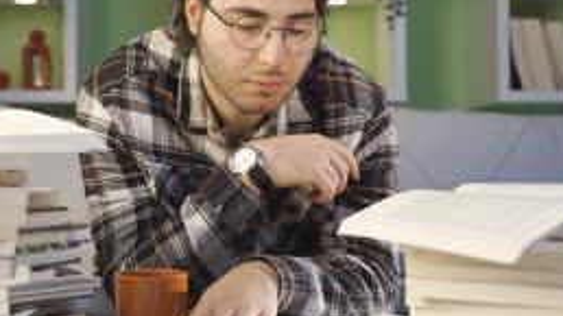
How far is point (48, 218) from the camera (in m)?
0.931
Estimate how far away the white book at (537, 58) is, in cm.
295.1
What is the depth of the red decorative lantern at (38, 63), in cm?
306.8
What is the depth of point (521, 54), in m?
2.947
